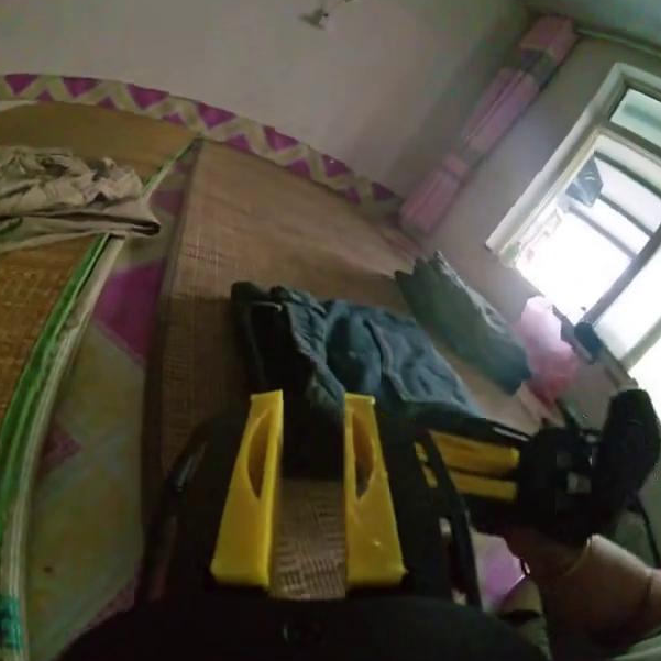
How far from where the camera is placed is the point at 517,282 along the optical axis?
1.607 metres

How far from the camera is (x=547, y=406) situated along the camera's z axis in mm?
1109

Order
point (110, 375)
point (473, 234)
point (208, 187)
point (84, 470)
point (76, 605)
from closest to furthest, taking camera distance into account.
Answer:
point (76, 605), point (84, 470), point (110, 375), point (208, 187), point (473, 234)

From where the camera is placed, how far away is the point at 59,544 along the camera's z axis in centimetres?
12.7

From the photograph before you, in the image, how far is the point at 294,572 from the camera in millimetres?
211

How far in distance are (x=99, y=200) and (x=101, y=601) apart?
1.675 ft

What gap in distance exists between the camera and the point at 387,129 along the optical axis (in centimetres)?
179.8

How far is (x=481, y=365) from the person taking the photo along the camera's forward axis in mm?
854

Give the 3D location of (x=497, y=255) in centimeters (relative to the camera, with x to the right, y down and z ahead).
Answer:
(97.9, -47.2, 170.2)

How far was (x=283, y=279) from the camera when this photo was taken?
1.918 feet

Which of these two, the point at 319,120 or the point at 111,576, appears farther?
the point at 319,120

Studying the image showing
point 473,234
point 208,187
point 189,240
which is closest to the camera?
point 189,240

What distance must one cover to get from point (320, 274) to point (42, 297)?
0.547 metres

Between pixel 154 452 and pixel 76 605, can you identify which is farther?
pixel 154 452

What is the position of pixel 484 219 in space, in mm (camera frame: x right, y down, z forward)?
(933, -708, 1758)

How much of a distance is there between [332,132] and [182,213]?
1566mm

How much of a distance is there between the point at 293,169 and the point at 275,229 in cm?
126.9

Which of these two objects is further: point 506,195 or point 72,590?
point 506,195

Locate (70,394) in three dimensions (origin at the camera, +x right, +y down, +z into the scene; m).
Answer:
(-0.233, 0.046, 0.217)

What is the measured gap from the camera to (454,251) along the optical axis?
1.898 meters

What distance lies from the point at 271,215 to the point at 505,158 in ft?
5.402

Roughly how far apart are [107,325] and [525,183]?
2077 mm

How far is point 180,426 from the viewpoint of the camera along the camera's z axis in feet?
0.816
